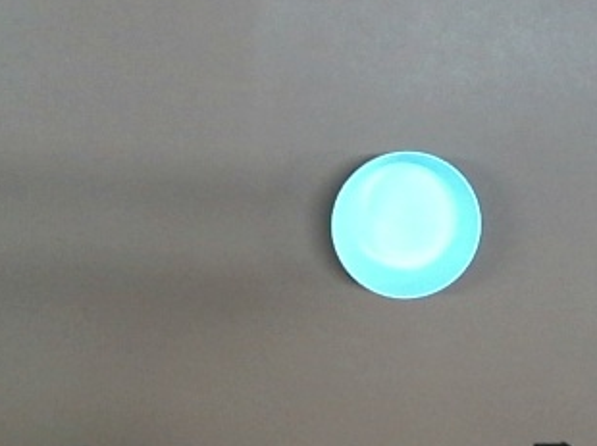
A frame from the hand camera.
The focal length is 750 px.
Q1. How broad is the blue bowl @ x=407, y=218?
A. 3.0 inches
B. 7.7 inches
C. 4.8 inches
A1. C. 4.8 inches

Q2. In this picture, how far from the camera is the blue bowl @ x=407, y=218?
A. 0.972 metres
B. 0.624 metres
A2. B. 0.624 metres

